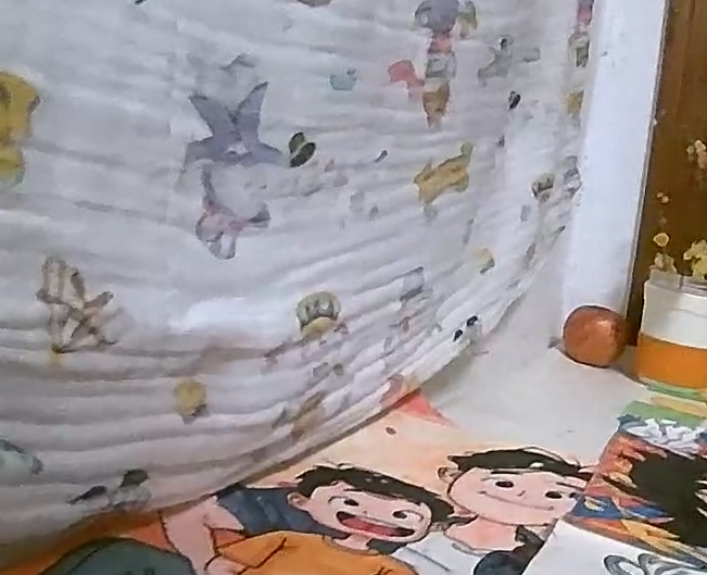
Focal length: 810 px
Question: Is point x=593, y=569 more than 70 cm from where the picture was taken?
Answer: nope

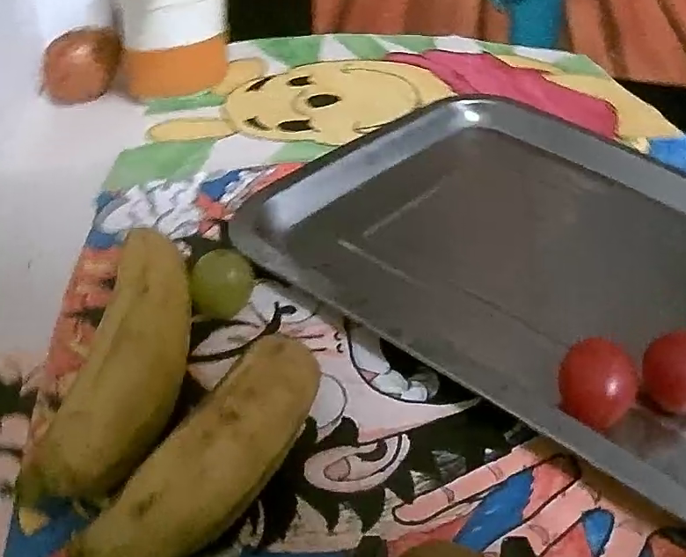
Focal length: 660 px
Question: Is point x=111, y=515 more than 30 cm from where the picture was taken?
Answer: nope

